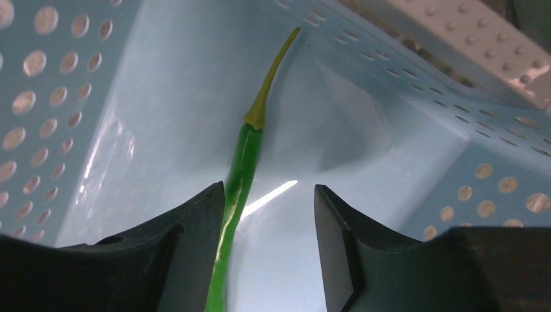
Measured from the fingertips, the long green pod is 0.021 metres away.
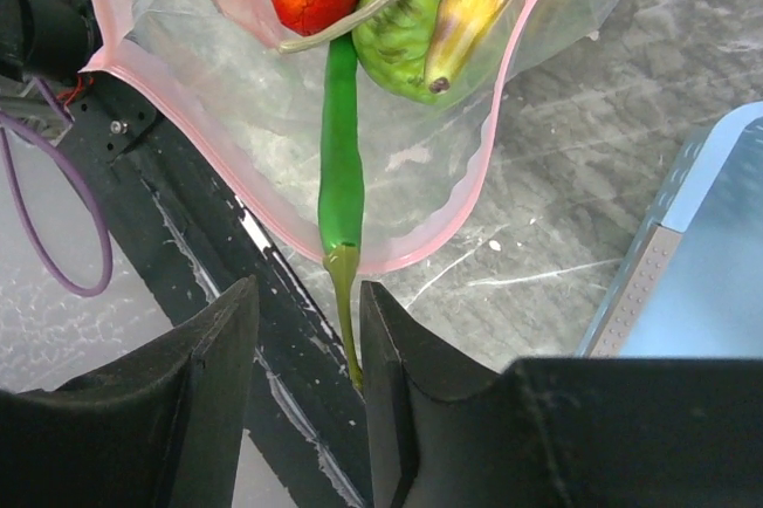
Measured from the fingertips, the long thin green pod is 0.045 metres away.
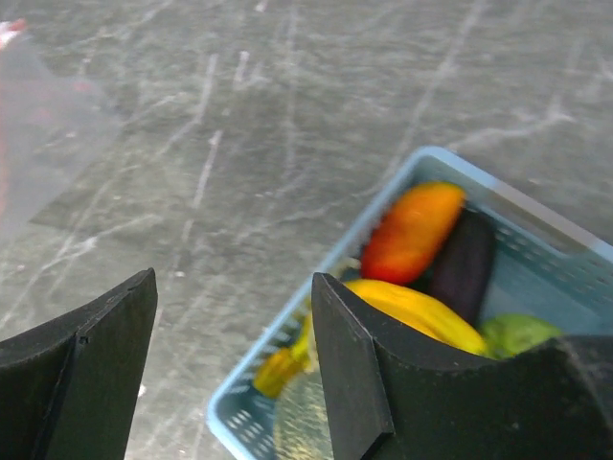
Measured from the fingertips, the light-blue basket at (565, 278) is 0.340 metres away.
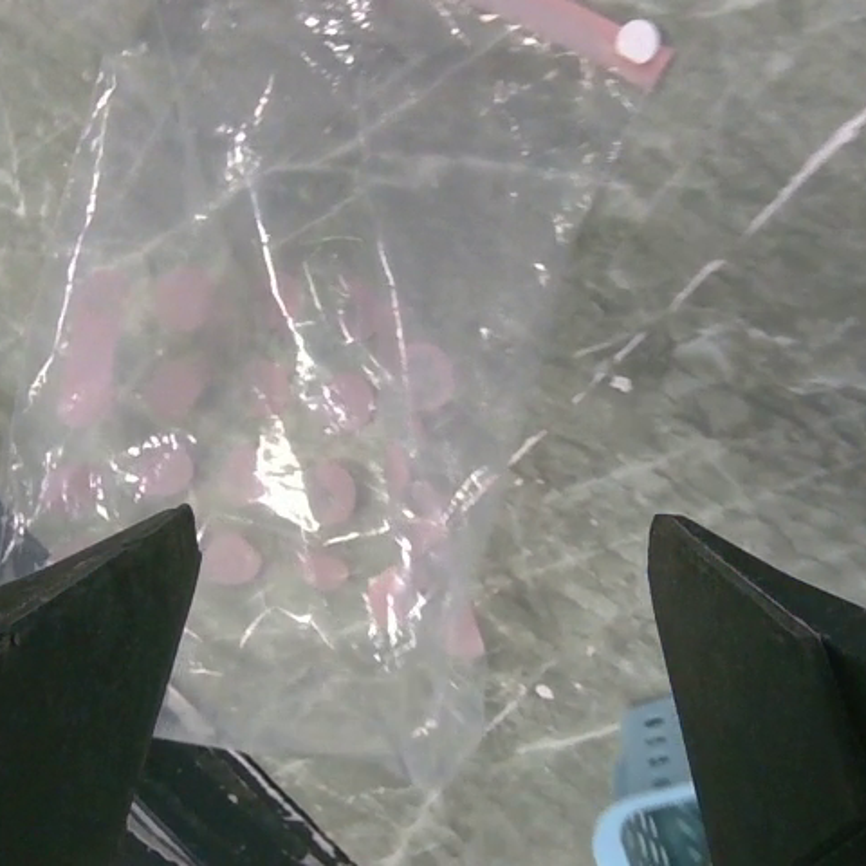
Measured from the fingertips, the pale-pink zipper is 0.244 metres away.
